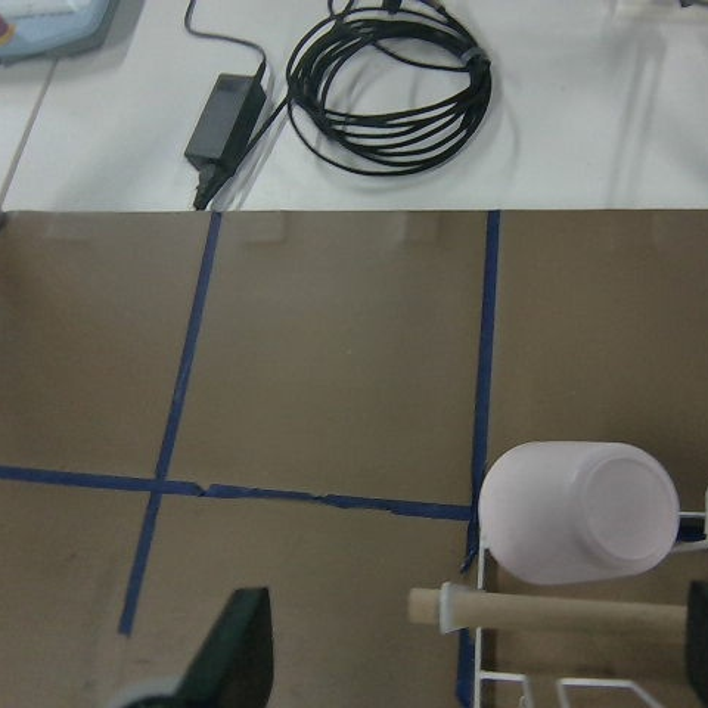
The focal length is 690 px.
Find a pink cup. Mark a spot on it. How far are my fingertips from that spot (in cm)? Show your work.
Where the fingertips would meet: pixel (475, 600), depth: about 16.0 cm
Pink cup: pixel (584, 509), depth: about 29.8 cm
Forward = object depth - fingertip depth = 29.8 - 16.0 = 13.8 cm
Right of the fingertips: about 5.8 cm
Down from the fingertips: about 1.0 cm
Straight-line distance = sqrt(forward^2 + right^2 + down^2) = sqrt(13.8^2 + 5.8^2 + 1.0^2) = 15.0 cm
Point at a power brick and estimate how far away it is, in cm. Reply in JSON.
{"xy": [223, 140], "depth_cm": 67.6}
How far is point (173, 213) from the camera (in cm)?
59.5
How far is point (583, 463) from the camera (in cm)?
31.0
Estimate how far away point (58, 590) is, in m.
0.494
